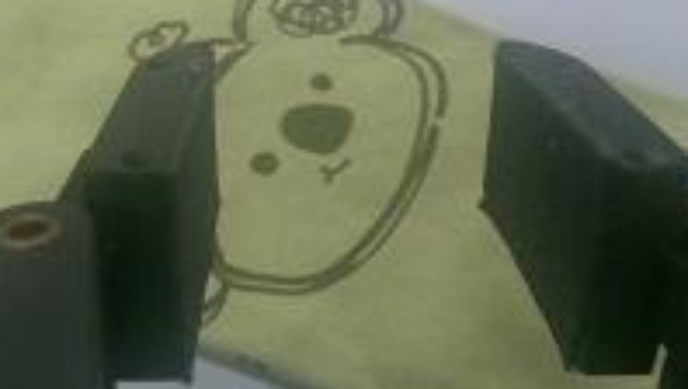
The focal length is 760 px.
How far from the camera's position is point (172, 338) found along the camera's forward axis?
8.2cm

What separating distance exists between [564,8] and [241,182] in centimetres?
8.8

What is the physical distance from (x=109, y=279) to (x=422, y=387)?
7.5 centimetres

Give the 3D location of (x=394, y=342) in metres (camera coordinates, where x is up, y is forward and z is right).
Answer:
(-0.027, 0.142, 0.009)

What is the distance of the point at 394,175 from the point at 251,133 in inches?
1.27

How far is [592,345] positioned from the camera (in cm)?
8.4

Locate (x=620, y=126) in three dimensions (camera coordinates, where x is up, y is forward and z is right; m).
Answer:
(0.007, 0.083, 0.030)

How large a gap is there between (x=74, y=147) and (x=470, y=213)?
8.6 cm

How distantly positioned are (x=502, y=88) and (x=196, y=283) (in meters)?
0.047

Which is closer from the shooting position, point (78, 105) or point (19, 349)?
point (19, 349)

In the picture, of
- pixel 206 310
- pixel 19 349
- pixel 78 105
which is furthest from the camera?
pixel 78 105

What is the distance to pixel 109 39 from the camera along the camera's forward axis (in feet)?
0.581

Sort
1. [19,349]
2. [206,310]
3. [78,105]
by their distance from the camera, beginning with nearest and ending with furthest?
[19,349] → [206,310] → [78,105]

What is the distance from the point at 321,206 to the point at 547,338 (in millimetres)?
49

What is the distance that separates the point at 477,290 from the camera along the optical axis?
14.7 centimetres

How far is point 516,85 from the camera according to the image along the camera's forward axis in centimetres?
9.7

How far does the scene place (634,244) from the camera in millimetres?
79

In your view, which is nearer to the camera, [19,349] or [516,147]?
[19,349]

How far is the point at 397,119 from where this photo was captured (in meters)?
0.165

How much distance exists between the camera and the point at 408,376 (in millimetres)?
139

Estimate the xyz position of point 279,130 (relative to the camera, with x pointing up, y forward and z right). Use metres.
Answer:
(0.014, 0.164, -0.014)

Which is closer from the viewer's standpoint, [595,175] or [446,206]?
[595,175]

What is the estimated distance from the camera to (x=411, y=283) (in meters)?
0.147
